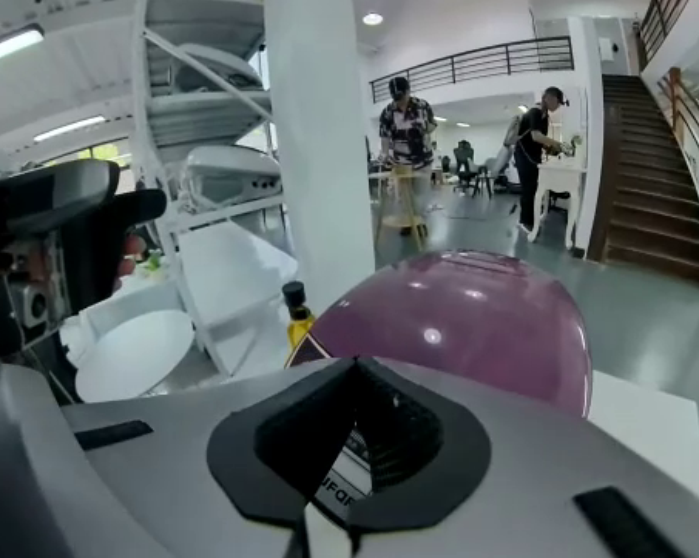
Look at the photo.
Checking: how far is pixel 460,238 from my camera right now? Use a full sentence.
The distance from the camera to pixel 460,238 comes out to 2.39 metres.

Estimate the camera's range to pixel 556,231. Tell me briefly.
The image puts pixel 556,231 at a depth of 2.09 metres.

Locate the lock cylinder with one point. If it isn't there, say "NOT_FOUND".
NOT_FOUND

